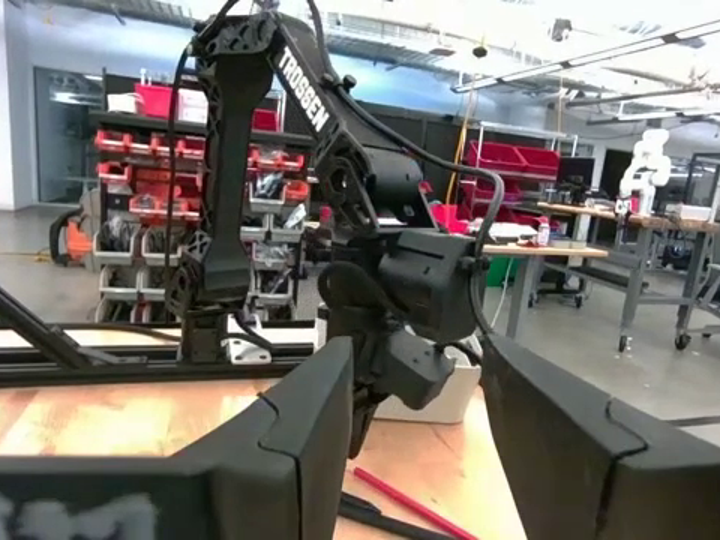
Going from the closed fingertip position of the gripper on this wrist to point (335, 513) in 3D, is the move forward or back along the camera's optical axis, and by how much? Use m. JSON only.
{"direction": "back", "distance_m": 0.025}

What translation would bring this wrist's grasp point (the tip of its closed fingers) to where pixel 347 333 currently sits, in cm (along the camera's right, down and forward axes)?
(-2.3, 3.3, 28.8)

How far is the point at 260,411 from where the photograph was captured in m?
0.070

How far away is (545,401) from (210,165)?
52.6 cm

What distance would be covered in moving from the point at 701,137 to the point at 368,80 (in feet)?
13.247

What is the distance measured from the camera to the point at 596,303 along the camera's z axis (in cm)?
474.2

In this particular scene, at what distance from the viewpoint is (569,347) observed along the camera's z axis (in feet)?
11.392

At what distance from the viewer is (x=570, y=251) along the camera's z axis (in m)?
2.881

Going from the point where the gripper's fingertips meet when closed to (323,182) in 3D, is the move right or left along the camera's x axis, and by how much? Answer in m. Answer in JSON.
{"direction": "left", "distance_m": 0.041}

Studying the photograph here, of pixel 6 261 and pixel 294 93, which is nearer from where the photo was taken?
pixel 294 93

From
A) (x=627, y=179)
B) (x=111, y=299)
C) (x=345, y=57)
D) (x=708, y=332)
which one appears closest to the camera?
(x=111, y=299)

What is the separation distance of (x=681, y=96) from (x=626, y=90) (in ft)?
2.232

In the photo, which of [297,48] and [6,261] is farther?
[6,261]

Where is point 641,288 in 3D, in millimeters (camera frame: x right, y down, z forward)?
(2036, 135, 3446)

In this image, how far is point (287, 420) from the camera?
6.6cm

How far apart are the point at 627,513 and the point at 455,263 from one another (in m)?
0.286

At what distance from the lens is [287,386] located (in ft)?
0.256

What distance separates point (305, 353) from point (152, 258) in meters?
1.669

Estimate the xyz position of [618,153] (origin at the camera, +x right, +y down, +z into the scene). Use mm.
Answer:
(3022, -1359, 5572)

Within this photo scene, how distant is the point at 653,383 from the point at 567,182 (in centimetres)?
208.3

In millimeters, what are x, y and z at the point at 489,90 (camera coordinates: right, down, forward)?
(1513, -2089, 5609)

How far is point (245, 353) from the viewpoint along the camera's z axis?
0.636 meters

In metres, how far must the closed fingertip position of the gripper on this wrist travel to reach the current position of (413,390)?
0.283

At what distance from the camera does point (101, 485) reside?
1.38 inches

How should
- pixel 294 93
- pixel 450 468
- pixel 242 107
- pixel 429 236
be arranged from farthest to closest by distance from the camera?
1. pixel 242 107
2. pixel 450 468
3. pixel 294 93
4. pixel 429 236

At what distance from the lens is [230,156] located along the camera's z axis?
0.538 meters
